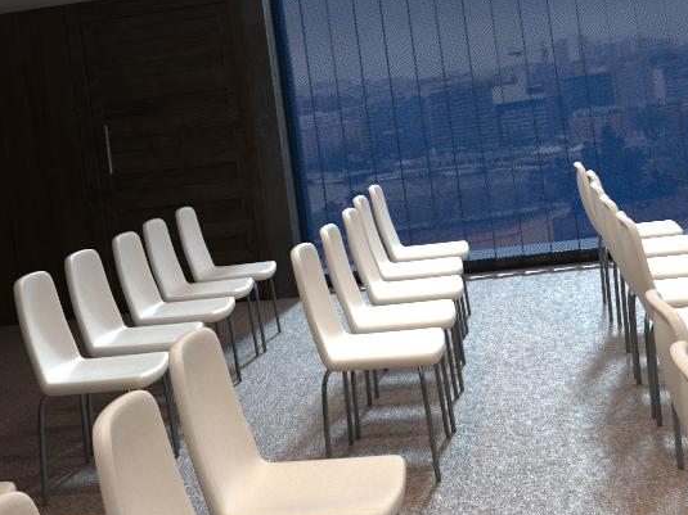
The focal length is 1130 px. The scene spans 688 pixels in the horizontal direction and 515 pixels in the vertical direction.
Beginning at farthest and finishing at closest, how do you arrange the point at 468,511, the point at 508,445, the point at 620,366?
the point at 620,366
the point at 508,445
the point at 468,511

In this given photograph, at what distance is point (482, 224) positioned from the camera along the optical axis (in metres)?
8.60

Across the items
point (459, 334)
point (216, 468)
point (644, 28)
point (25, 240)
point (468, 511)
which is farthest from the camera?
point (25, 240)

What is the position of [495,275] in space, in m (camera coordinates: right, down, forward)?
(1.12, 0.12, 8.54)

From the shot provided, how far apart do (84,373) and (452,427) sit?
5.19ft

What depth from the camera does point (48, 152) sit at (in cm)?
873

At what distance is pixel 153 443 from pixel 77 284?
9.53 ft

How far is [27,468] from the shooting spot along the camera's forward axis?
5207 mm

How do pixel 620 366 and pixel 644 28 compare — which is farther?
pixel 644 28

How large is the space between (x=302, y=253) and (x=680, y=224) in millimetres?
4567

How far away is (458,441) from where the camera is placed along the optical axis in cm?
487

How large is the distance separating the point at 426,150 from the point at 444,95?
1.44 ft

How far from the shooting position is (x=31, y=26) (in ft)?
28.2

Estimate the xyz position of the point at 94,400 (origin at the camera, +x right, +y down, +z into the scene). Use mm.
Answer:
(-1368, 771, 6291)

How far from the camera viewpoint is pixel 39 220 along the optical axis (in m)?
8.83

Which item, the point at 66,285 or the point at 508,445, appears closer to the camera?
the point at 508,445

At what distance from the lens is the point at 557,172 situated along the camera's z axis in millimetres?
8455

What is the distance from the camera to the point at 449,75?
8.43 meters

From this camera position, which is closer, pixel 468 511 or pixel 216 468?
pixel 216 468

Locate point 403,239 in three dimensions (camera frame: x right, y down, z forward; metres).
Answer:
(0.45, -0.15, 8.70)

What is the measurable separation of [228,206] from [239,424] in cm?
547

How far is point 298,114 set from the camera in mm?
8643

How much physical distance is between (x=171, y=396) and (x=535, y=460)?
165 cm
